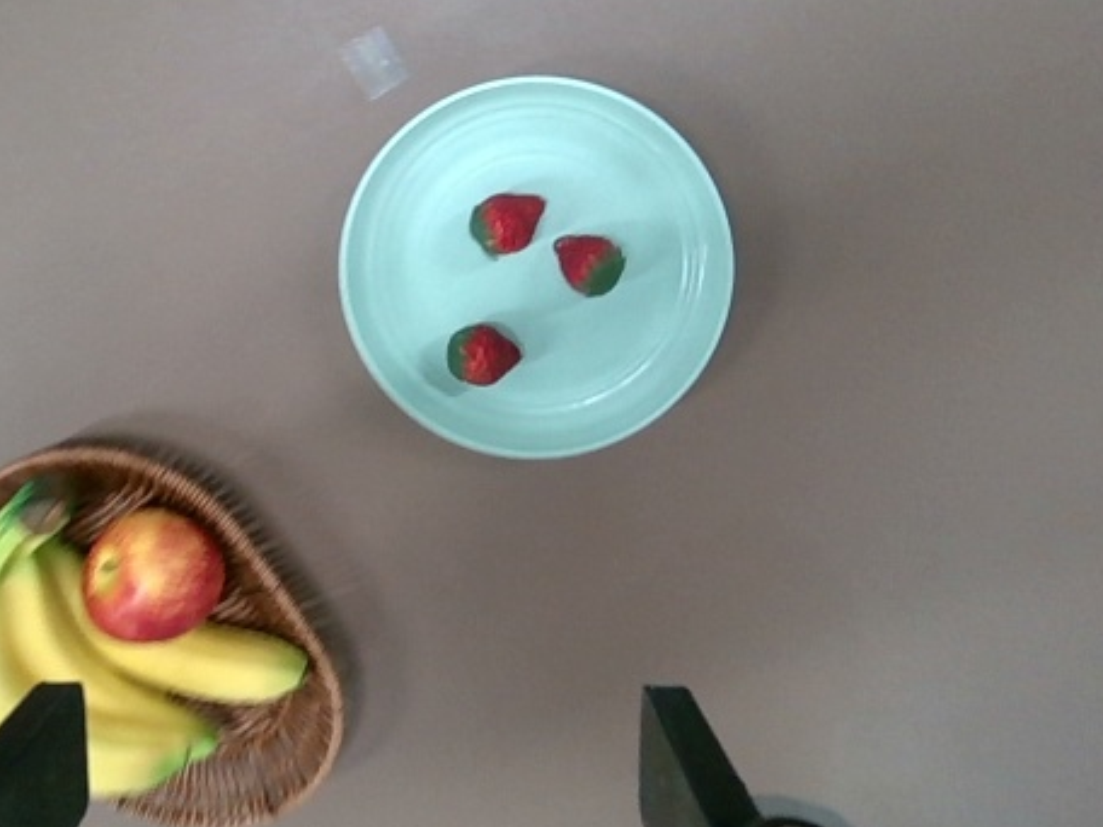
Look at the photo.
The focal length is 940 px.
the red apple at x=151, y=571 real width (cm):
8
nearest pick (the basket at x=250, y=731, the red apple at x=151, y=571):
red apple
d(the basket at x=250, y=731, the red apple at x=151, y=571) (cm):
17
